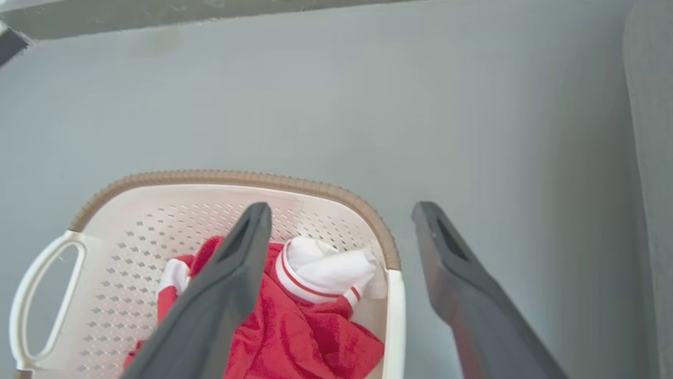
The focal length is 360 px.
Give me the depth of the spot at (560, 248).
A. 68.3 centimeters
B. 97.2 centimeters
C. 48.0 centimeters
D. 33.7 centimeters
D. 33.7 centimeters

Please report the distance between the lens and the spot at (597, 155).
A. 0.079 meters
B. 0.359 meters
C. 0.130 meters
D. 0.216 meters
B. 0.359 meters

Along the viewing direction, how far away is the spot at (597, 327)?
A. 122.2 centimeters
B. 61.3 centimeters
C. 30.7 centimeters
C. 30.7 centimeters

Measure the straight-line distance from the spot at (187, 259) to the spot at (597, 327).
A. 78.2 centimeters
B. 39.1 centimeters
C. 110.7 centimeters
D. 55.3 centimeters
B. 39.1 centimeters

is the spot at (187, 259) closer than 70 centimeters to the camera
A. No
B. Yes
B. Yes

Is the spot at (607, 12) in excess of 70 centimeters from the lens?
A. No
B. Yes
A. No

